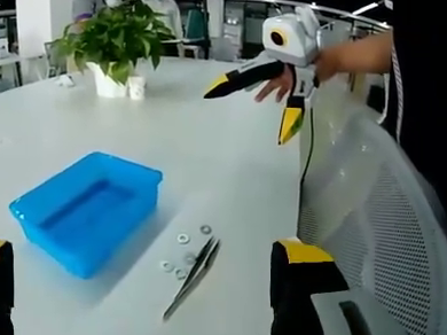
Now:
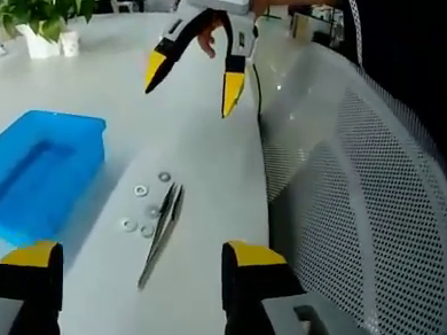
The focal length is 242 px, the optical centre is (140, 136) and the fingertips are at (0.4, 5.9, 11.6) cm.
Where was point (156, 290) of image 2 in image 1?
[181, 323]
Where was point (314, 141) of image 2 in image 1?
[346, 210]
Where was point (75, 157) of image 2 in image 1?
[130, 201]
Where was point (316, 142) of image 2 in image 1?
[348, 211]
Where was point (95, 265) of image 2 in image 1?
[131, 296]
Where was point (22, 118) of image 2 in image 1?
[87, 158]
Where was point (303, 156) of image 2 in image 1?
[334, 222]
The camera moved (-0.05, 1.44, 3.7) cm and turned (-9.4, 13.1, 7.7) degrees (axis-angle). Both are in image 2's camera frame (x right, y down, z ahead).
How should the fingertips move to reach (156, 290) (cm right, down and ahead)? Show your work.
Same point in image 1: (181, 323)
Lens distortion: too large to triangulate
Depth by eye ~ 16.5 cm
Right of the camera ~ 1.3 cm
Down from the camera ~ 12.3 cm
Offset = (right, down, depth) - fingertips = (1.3, 12.3, 16.5) - (0.4, 5.9, 11.6) = (0.9, 6.4, 4.9) cm
Between the fingers? no
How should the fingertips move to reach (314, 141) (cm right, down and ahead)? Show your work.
Same point in image 1: (346, 210)
Lens distortion: too large to triangulate
Depth by eye ~ 24.8 cm
Right of the camera ~ 22.0 cm
Down from the camera ~ 0.6 cm
Offset = (right, down, depth) - fingertips = (22.0, 0.6, 24.8) - (0.4, 5.9, 11.6) = (21.6, -5.3, 13.2) cm
Between the fingers? no
